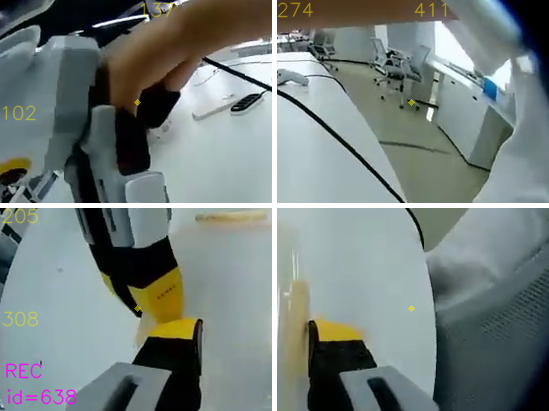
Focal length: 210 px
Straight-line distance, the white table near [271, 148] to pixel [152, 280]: 30.8 cm.
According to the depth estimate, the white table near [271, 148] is 35.7 cm from the camera.
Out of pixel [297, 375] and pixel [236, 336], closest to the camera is pixel [297, 375].
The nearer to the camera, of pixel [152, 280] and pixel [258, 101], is pixel [152, 280].
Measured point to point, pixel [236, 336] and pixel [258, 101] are 55.0 cm apart.
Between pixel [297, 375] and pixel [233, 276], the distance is 12.2 cm.
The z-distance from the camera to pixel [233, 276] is 21.1 cm.
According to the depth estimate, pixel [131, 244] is 7.2 cm from the camera.
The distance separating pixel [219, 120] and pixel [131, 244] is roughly 47.0 cm.
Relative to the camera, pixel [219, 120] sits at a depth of 47.7 cm.
